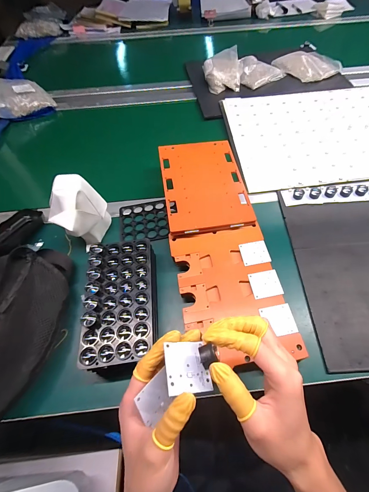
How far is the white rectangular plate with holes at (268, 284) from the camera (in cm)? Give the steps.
Edge pixels: (251, 287), (279, 281)
True size ≈ 4.8 cm
Apparent size = √((279 − 251)² + (287 − 281)²) = 29 px
Focal length ≈ 250 px
Distance = focal length × true size / apparent size = 250 × 4.8 / 29 = 41.4 cm
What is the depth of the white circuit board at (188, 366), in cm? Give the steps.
Edge pixels: (183, 341), (191, 393)
True size ≈ 5.0 cm
Apparent size = √((191 − 183)² + (393 − 341)²) = 53 px
Distance = focal length × true size / apparent size = 250 × 5.0 / 53 = 23.6 cm
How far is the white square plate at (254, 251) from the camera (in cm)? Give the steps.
Edge pixels: (241, 255), (268, 250)
True size ≈ 4.8 cm
Apparent size = √((268 − 241)² + (255 − 250)²) = 27 px
Distance = focal length × true size / apparent size = 250 × 4.8 / 27 = 44.4 cm
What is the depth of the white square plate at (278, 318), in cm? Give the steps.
Edge pixels: (272, 306), (283, 336)
True size ≈ 4.8 cm
Apparent size = √((283 − 272)² + (336 − 306)²) = 32 px
Distance = focal length × true size / apparent size = 250 × 4.8 / 32 = 37.5 cm
